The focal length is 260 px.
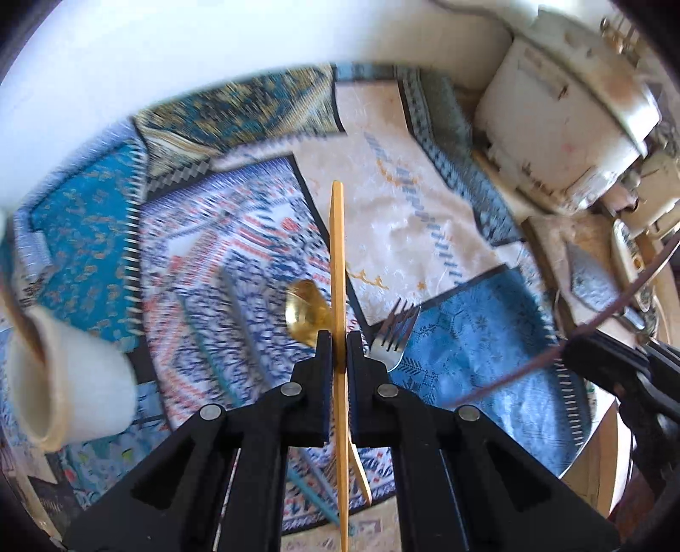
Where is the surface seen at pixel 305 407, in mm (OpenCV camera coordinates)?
(-11, 42, 74)

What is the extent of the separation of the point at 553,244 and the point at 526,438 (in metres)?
0.238

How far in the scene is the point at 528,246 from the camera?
0.869 feet

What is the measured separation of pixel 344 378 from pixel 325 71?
31.8 centimetres

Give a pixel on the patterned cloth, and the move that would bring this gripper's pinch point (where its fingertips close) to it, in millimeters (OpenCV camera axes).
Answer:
(407, 237), offset (62, -68, 105)

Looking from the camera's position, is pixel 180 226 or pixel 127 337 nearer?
pixel 127 337

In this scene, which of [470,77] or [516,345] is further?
[470,77]

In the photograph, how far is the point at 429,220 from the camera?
0.811 ft

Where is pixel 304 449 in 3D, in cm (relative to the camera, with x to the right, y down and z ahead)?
(-2.6, 12.6, 15.5)

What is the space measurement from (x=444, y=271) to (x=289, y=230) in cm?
14.5

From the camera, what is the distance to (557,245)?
0.256 m

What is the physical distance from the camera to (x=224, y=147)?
250 mm

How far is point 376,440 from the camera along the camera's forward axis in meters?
0.066

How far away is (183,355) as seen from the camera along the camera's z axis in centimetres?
16.6

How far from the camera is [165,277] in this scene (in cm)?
18.6

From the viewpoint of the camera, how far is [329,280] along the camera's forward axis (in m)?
0.205

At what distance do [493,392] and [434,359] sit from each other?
2.91 inches

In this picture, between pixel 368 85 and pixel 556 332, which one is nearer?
pixel 556 332
